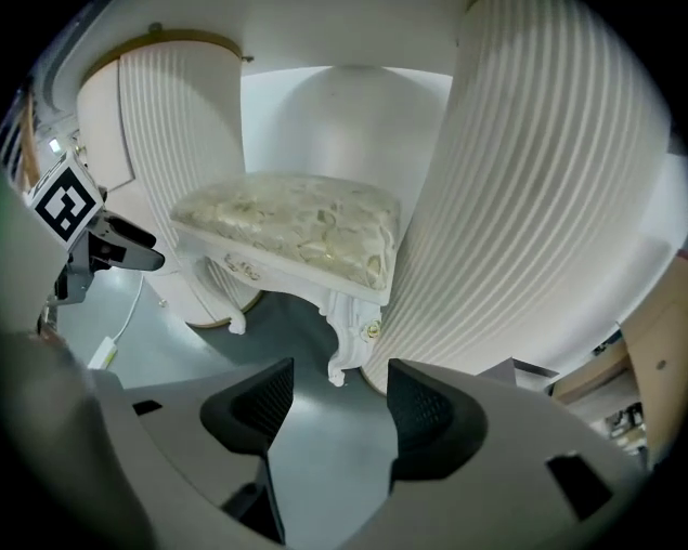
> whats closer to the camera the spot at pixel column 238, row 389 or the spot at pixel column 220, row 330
spot at pixel column 238, row 389
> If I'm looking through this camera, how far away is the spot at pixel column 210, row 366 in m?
0.349
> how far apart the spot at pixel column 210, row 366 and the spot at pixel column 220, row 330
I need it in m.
0.110
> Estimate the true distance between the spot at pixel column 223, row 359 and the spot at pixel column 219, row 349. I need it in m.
0.036
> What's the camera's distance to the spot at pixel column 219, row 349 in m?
0.383
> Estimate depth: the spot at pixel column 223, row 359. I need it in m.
0.368
